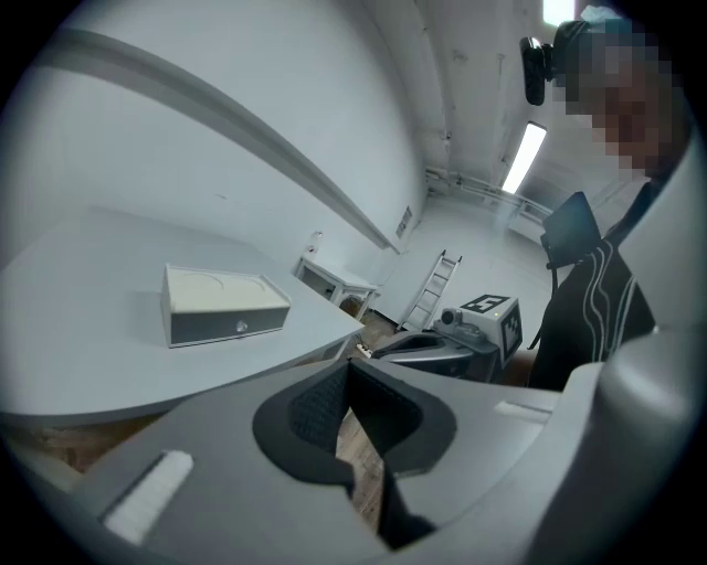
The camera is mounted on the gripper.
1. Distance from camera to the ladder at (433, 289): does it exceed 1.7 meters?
yes
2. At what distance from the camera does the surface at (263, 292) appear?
0.35 meters
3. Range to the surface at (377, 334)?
2.59 meters
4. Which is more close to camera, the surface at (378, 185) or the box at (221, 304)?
the box at (221, 304)
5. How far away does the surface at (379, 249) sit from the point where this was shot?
2.90 meters
